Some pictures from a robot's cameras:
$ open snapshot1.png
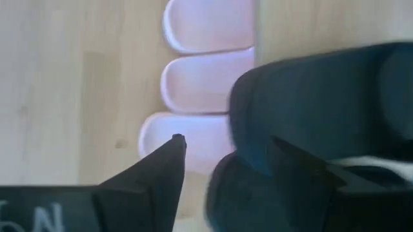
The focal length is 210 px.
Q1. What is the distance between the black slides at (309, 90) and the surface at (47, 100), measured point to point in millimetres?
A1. 307 mm

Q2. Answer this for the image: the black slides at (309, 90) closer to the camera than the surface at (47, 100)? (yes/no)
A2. yes

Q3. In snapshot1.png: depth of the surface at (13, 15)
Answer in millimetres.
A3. 249 mm

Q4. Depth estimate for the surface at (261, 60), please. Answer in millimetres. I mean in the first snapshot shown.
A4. 184 mm

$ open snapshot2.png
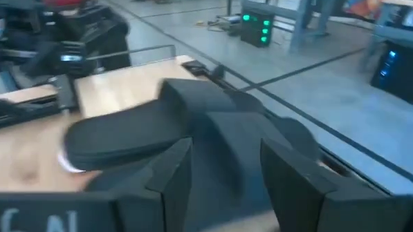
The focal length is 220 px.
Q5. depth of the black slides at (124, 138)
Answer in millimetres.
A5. 244 mm

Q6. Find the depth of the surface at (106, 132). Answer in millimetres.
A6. 250 mm

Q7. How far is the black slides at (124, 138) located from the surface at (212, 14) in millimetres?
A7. 5571 mm

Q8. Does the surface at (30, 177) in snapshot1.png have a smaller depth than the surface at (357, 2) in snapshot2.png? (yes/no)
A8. yes

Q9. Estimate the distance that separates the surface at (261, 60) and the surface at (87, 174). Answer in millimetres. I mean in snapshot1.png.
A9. 276 mm

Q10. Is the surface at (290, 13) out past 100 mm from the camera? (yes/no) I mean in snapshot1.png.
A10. yes

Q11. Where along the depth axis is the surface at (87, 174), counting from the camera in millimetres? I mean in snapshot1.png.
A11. 294 mm

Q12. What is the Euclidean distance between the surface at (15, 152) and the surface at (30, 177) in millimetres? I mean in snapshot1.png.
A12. 36 mm

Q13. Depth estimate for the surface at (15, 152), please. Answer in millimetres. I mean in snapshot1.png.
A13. 269 mm

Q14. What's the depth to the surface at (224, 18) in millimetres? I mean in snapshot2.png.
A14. 4829 mm

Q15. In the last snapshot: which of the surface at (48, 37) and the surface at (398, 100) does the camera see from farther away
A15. the surface at (398, 100)

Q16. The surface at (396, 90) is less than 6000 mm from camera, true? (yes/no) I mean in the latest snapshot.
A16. yes

